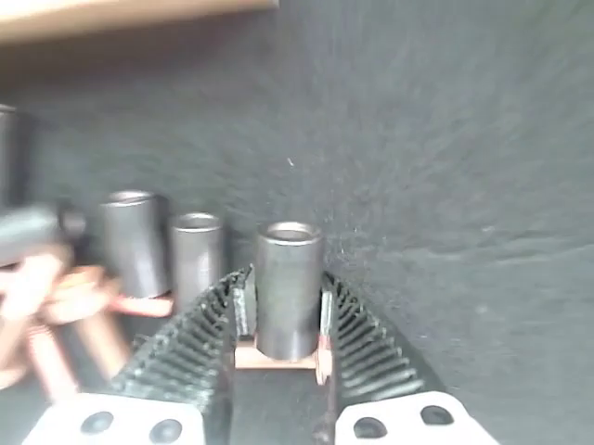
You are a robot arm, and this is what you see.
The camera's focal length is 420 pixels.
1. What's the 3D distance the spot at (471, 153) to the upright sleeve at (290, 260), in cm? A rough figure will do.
Looks like 8 cm.
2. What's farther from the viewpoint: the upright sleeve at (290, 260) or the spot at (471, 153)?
The spot at (471, 153) is the more distant one.
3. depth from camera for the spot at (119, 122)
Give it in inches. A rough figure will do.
6 in from the camera.
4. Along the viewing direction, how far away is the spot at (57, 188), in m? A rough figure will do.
Somewhere near 0.15 m.
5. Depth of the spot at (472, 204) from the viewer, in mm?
Around 151 mm.
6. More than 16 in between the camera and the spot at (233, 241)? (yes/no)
No
